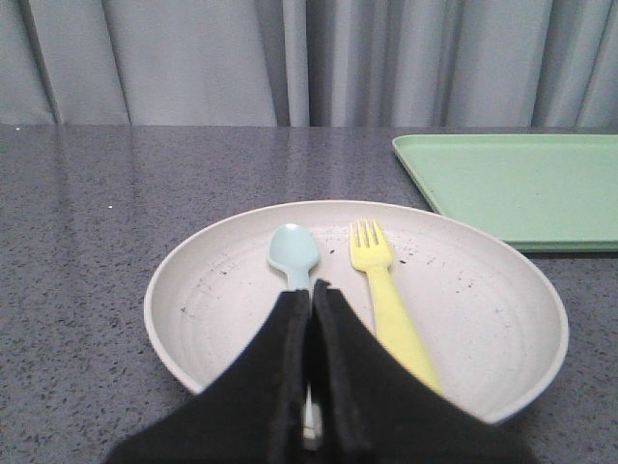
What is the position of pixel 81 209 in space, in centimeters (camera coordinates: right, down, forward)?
(-18.5, -0.1, 38.6)

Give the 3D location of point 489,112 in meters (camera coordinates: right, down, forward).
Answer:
(0.247, -0.134, 0.655)

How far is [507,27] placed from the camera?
0.607m

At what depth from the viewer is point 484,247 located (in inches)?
11.32

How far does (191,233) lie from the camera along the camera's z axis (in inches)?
13.73

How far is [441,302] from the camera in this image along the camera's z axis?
0.269m

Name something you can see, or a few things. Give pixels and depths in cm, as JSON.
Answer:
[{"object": "pale blue spoon", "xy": [293, 254], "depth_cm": 29.8}, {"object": "yellow fork", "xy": [386, 300], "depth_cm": 25.9}, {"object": "off-white speckled plate", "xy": [464, 289], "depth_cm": 27.7}, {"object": "tray", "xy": [521, 184], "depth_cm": 43.5}]

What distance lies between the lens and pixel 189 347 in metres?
0.220

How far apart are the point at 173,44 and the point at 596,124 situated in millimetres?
577

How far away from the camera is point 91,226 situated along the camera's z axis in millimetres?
356

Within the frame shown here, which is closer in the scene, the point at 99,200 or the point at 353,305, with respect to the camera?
the point at 353,305

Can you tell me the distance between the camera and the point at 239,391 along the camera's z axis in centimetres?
7.2

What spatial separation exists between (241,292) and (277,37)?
426 millimetres

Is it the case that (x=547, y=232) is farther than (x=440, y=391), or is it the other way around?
(x=547, y=232)

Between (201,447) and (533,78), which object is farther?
(533,78)

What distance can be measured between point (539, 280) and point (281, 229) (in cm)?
15.8

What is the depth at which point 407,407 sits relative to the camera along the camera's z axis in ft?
0.220

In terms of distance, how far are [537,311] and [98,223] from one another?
0.991 ft
